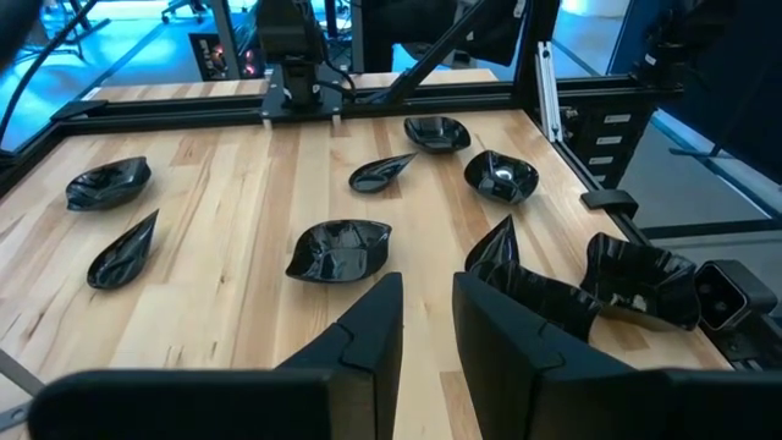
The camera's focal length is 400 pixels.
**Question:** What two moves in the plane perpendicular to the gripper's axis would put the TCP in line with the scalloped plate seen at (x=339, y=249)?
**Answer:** You'd move 6.2 cm to the left and 9.4 cm down.

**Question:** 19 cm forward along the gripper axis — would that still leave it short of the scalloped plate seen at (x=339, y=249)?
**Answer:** yes

